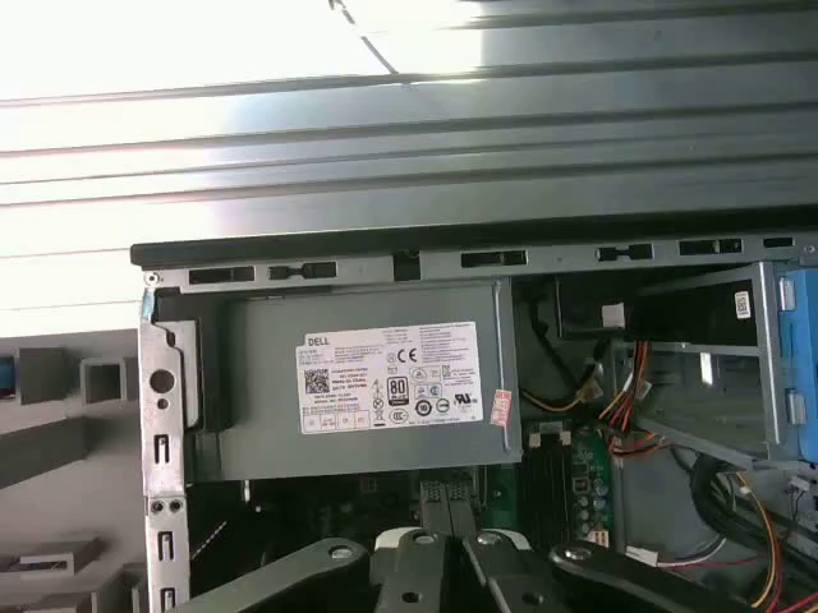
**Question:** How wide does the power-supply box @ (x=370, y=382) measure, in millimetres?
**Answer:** roughly 77 millimetres

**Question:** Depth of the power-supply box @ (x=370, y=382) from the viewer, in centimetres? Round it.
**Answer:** I'd estimate 21 centimetres.

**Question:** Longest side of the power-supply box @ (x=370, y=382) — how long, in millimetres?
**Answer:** 121 millimetres, roughly.

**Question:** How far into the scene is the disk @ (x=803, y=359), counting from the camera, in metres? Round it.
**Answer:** Maybe 0.21 metres.

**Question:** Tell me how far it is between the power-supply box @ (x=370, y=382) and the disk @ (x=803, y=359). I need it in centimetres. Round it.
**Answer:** roughly 18 centimetres

